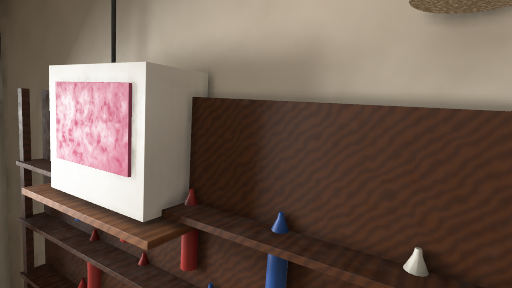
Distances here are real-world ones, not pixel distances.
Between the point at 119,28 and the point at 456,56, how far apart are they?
1.492 metres

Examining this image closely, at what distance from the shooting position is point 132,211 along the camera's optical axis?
41.83 inches

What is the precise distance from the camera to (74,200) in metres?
1.269

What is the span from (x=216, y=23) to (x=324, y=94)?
1.807 ft

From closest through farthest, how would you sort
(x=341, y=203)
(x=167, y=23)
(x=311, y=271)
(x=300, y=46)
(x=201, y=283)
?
(x=341, y=203)
(x=311, y=271)
(x=300, y=46)
(x=201, y=283)
(x=167, y=23)

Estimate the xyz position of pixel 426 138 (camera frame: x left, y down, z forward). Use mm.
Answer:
(-437, -14, 759)

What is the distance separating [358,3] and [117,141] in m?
0.928

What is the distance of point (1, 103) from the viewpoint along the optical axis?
2353 mm

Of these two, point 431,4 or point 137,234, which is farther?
point 137,234

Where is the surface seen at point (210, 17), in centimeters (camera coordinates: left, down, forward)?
(18.7, -52.1, 122.0)

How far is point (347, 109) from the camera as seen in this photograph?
858mm

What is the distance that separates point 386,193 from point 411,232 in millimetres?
117

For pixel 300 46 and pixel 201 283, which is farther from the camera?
pixel 201 283

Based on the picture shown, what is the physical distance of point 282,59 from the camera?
1.063 m

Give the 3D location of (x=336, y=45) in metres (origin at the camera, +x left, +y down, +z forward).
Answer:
(-0.261, -0.319, 0.960)

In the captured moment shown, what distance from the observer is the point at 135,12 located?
146.0cm

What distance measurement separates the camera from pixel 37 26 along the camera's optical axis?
78.12 inches

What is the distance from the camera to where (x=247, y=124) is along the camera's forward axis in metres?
1.042

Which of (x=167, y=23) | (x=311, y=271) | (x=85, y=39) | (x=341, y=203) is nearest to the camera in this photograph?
(x=341, y=203)

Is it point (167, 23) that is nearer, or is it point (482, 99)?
point (482, 99)

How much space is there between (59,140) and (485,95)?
153.1cm

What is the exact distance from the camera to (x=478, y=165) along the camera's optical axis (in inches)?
27.81

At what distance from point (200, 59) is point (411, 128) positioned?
0.869 metres
